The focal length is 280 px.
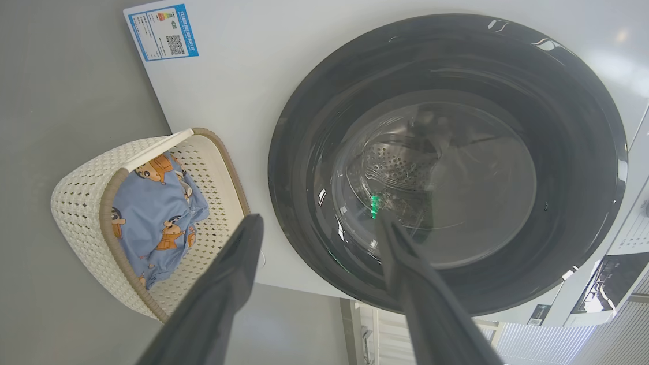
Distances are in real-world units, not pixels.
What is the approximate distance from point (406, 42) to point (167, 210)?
1.210ft

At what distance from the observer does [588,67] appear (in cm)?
27.1

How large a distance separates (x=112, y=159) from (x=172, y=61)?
0.540 feet

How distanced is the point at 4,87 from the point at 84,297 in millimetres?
276

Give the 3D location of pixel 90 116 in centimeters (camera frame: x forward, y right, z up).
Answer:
(37.0, -31.3, 8.7)

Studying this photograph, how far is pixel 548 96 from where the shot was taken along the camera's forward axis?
0.296m

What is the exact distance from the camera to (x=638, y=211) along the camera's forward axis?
13.80 inches

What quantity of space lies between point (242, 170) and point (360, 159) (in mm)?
200

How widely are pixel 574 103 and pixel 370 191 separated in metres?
0.298

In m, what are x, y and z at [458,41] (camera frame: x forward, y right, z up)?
(0.275, 0.132, 0.140)

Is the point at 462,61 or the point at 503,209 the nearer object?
the point at 462,61

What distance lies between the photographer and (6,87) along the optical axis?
0.918 feet

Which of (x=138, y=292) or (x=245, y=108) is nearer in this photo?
(x=138, y=292)

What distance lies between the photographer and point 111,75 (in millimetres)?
390

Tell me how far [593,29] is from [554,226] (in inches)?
9.97

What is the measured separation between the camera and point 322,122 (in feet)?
1.203

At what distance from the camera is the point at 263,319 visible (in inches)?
34.24

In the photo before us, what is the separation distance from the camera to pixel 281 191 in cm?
44.0

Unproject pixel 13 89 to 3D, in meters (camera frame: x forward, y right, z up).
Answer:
(0.287, -0.336, 0.100)

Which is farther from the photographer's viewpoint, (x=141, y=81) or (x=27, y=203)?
(x=141, y=81)

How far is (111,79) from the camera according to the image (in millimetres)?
390
